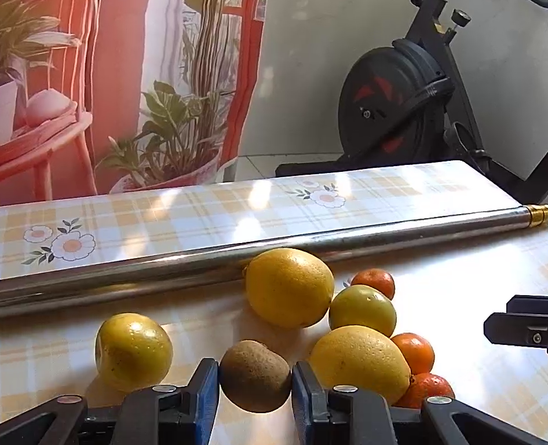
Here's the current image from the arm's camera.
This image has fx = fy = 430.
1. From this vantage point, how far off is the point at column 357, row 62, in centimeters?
approx. 141.5 cm
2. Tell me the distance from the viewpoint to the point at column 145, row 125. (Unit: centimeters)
approx. 79.1 cm
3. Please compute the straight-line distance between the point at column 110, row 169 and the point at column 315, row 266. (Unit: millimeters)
approx. 584 mm
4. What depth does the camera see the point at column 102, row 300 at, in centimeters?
approx. 28.1 cm
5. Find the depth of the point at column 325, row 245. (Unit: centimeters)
approx. 35.5 cm
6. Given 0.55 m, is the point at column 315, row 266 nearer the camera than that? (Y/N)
Y
